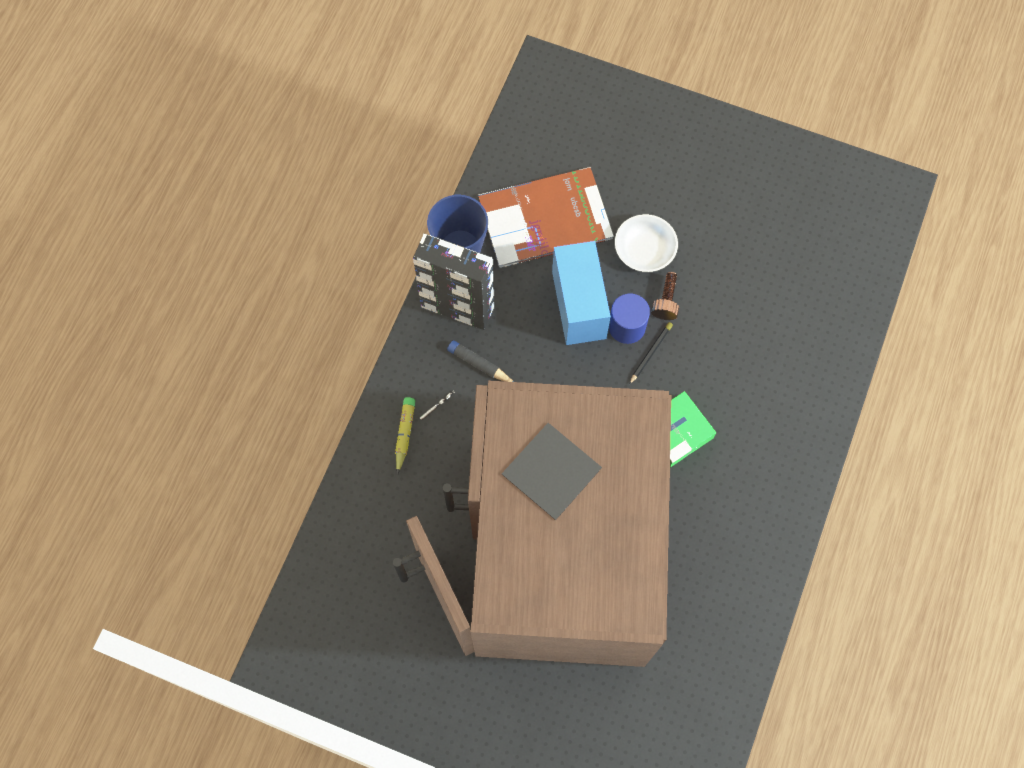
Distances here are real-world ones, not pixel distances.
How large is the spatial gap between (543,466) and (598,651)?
0.242m

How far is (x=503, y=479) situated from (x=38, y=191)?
5.586 feet

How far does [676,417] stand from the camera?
179.1 centimetres

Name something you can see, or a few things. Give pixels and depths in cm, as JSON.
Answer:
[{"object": "marker", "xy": [477, 361], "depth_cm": 182.9}, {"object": "bowl", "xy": [646, 243], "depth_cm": 190.4}]

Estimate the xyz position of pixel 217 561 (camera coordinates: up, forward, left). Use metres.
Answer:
(-0.351, 2.547, 0.582)

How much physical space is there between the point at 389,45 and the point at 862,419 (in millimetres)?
1338

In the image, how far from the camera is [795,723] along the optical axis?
8.024 feet

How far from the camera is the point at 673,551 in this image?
175.7cm

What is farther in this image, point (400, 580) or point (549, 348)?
point (549, 348)

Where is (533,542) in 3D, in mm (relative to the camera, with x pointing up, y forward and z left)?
(-189, 1536, -26)

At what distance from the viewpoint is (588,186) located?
75.90 inches

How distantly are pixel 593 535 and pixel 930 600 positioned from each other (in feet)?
4.079

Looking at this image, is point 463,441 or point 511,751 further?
point 463,441

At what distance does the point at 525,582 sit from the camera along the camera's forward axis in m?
1.521

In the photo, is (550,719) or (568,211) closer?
(550,719)

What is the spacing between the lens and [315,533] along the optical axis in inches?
69.48

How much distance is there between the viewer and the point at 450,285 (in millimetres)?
1751

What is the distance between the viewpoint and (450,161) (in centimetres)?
283.8
